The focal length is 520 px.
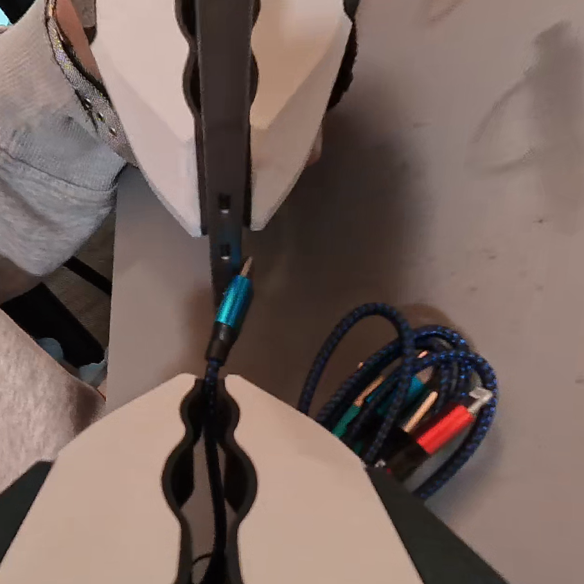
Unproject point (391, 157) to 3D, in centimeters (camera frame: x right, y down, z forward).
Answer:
(3.4, -4.6, 21.5)

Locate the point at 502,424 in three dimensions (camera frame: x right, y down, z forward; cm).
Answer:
(5.4, 3.6, 14.0)

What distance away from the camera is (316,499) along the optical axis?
3.35 inches

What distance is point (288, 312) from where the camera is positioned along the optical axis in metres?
0.200

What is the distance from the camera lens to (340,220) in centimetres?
21.2

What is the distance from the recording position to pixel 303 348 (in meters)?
0.187

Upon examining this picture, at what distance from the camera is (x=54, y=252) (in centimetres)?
33.4

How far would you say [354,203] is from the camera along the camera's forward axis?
213mm

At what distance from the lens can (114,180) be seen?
324 millimetres

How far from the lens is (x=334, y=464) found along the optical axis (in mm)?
95

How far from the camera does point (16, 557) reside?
6.5 cm

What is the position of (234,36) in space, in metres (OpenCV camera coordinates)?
(-0.011, -0.041, 0.097)
